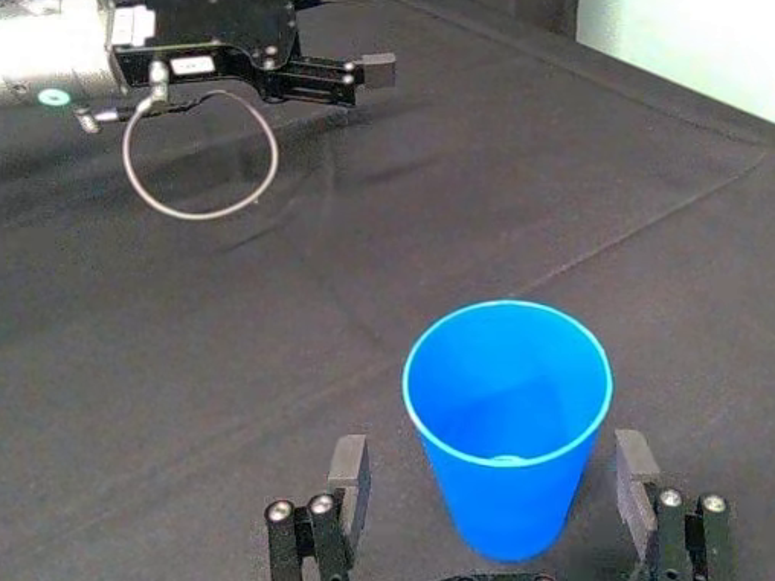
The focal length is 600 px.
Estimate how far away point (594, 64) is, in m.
0.55
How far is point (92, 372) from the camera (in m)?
0.31
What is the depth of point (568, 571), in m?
0.22
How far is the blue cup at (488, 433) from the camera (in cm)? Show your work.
Actual size: about 8.1 cm
Edges: (455, 521), (538, 306)
Apparent size = sqrt((538 - 455)^2 + (521 - 306)^2) = 230 px
Depth = focal length * actual size / apparent size = 600 * 8.1 / 230 = 21.1 cm
